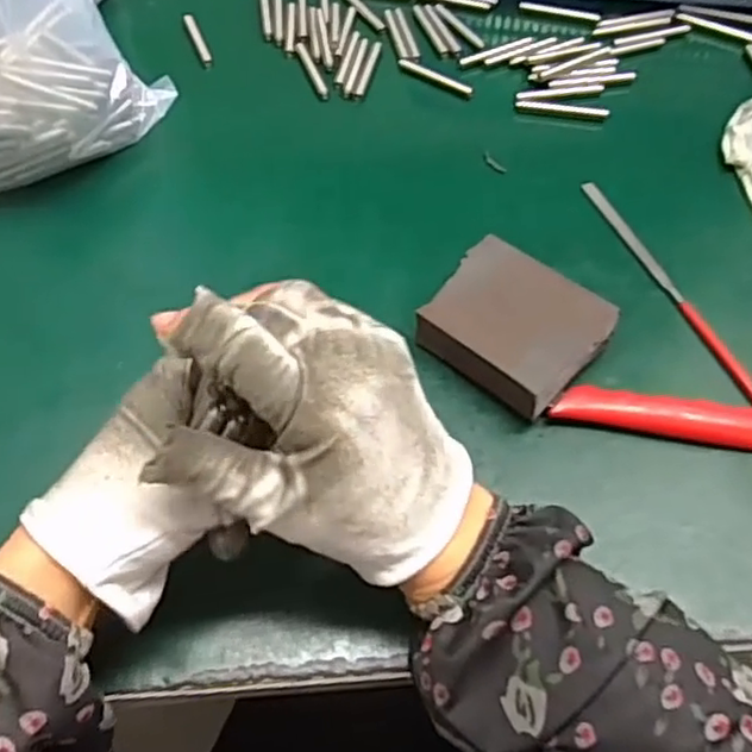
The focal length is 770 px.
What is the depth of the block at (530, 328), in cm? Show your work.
Endpoints: (450, 277), (581, 371)
Physical size ≈ 8.2 cm
Size in the image = √((581 − 450)² + (371 − 277)²) = 161 px
Depth = focal length × physical size / size in the image = 770 × 8.2 / 161 = 39.2 cm
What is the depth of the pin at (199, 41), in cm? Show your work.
Endpoints: (185, 14), (210, 67)
Physical size ≈ 4.4 cm
Size in the image = √((210 − 185)² + (67 − 14)²) = 59 px
Depth = focal length × physical size / size in the image = 770 × 4.4 / 59 = 57.4 cm
